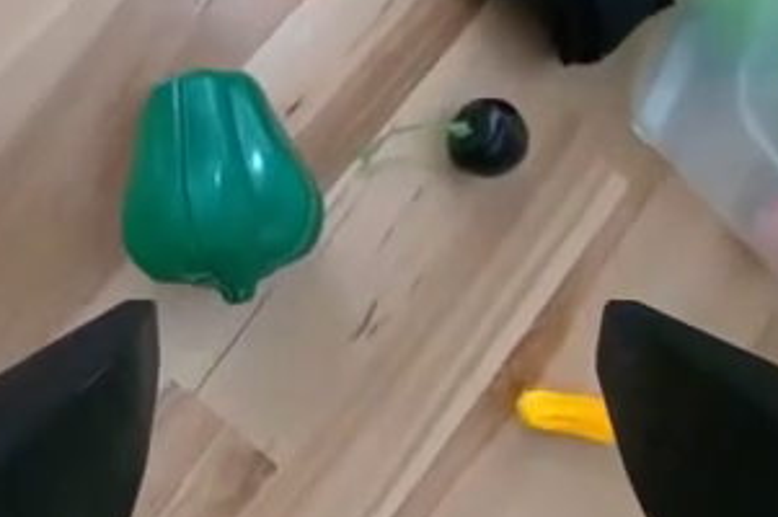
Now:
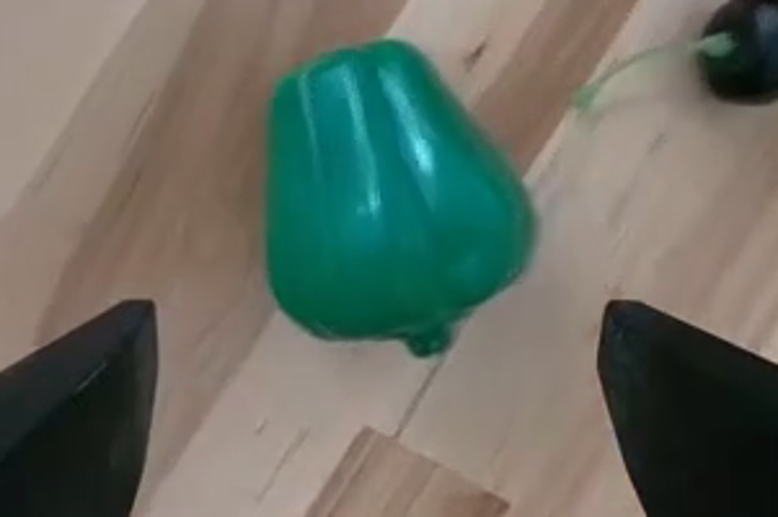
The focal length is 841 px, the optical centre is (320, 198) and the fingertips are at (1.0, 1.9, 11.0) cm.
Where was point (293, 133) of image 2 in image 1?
[163, 118]
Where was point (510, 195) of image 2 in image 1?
[311, 188]
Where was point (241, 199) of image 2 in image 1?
[104, 178]
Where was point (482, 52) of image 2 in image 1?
[297, 107]
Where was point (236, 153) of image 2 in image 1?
[108, 141]
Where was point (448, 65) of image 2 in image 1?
[275, 106]
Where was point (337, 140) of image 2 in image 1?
[196, 126]
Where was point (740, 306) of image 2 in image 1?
[466, 328]
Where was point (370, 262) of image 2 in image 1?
[208, 217]
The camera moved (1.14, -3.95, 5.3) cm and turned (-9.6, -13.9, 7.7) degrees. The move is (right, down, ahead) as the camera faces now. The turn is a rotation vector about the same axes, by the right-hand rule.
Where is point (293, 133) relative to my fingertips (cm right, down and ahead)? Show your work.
In image 1: (163, 118)
Lens distortion: small
Without the rotation = (163, 118) rotated by (9.6, 13.9, -7.7) degrees = (348, -17)
Disparity in y = -17 − 133 = -150 px
Pixels from centre = -17 − 198 = -215 px
Depth = (focal length × move down − pixels from centre × move ahead) ÷ disparity = (841 × (-3.95) − (-215) × 5.3) ÷ (-150) = (-3321.95 − (-1139.5)) ÷ (-150) = -2182.45 ÷ (-150) = 14.5 cm
Right of the camera = (x − centre x) × depth ÷ focal length = (293 − 320) × 14.5 ÷ 841 = -0.5 cm
Down from the camera = (y − centre y) × depth ÷ focal length = (133 − 198) × 14.5 ÷ 841 = -1.1 cm
From the fingertips = (right, down, depth) − fingertips = (-0.5, -1.1, 14.5) − (1.0, 1.9, 11.0) = (-1.5, -3.0, 3.5) cm
Would closing now pinch that exact spot? no
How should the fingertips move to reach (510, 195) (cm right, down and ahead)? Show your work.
In image 1: (311, 188)
Lens distortion: small
Without the rotation = (311, 188) rotated by (9.6, 13.9, -7.7) degrees = (509, 30)
Disparity in y = 30 − 195 = -165 px
Pixels from centre = 30 − 198 = -168 px
Depth = (focal length × move down − pixels from centre × move ahead) ÷ disparity = (841 × (-3.95) − (-168) × 5.3) ÷ (-165) = (-3321.95 − (-890.4)) ÷ (-165) = -2431.55 ÷ (-165) = 14.7 cm
Right of the camera = (x − centre x) × depth ÷ focal length = (510 − 320) × 14.7 ÷ 841 = 3.3 cm
Down from the camera = (y − centre y) × depth ÷ focal length = (195 − 198) × 14.7 ÷ 841 = -0.1 cm
From the fingertips = (right, down, depth) − fingertips = (3.3, -0.1, 14.7) − (1.0, 1.9, 11.0) = (2.3, -2.0, 3.7) cm
Would closing now pinch that exact spot? no
